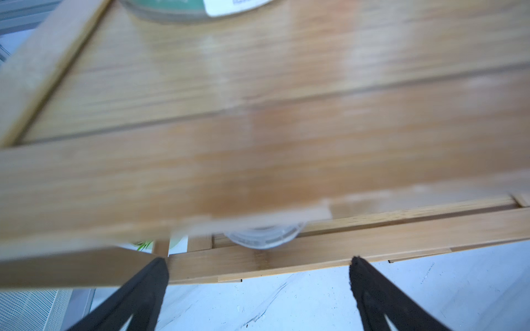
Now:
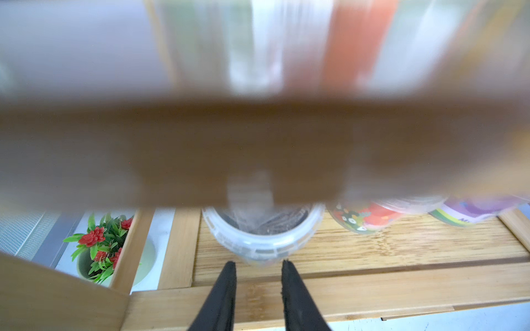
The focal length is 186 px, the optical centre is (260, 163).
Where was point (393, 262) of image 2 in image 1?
[380, 219]
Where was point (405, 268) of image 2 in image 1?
[391, 223]
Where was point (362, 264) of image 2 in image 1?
[352, 222]
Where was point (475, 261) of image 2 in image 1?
[458, 212]
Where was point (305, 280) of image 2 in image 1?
[302, 238]
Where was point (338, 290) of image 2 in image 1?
[329, 243]
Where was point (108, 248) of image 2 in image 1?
hidden
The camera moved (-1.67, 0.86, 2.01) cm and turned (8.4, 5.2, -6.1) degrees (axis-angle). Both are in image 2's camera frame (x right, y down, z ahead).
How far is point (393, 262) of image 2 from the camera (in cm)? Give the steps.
In image 1: (380, 219)
Lens distortion: small, but non-square pixels can throw off triangulation
Estimated depth ≈ 13.4 cm
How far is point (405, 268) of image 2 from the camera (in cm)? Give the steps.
In image 1: (391, 223)
Lens distortion: small, but non-square pixels can throw off triangulation
Estimated depth ≈ 13.3 cm
